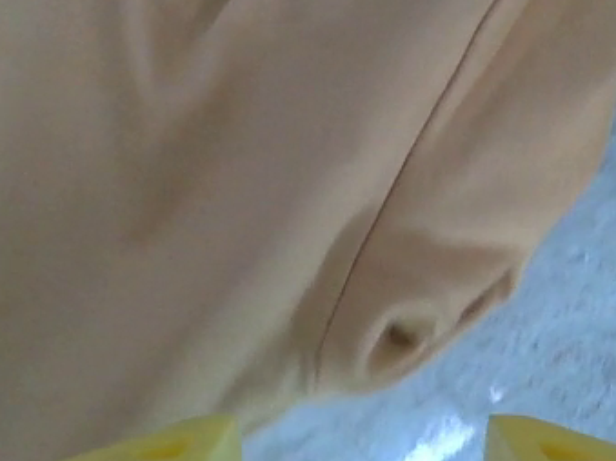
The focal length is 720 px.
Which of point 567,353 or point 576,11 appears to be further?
point 567,353

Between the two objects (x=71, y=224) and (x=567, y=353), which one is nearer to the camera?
(x=71, y=224)

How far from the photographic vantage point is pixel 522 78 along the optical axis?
0.408 feet

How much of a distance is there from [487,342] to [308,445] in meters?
0.049

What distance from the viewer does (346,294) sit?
13.5 centimetres

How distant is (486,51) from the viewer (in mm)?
121

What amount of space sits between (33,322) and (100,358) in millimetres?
14

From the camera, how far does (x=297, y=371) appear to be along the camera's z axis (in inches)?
5.74

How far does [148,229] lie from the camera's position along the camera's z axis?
14.6 cm

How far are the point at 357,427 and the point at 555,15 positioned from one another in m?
0.094

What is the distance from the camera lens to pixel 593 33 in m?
0.124

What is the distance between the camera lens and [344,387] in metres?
0.141

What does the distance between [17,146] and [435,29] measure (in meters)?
0.082

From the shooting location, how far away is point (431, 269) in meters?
0.130

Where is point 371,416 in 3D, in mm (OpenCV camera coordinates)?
(14, 41, 158)

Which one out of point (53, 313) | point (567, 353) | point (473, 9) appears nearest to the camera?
point (473, 9)

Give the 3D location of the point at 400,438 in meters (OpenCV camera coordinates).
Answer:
(0.021, 0.046, 0.160)

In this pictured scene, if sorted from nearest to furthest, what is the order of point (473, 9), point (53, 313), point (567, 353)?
point (473, 9) → point (53, 313) → point (567, 353)

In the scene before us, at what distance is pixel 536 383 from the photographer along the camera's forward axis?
17.2 cm

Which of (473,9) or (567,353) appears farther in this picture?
(567,353)

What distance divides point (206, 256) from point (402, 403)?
0.055m

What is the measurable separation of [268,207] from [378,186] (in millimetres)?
24

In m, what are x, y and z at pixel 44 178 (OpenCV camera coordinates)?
(-0.051, -0.010, 0.141)
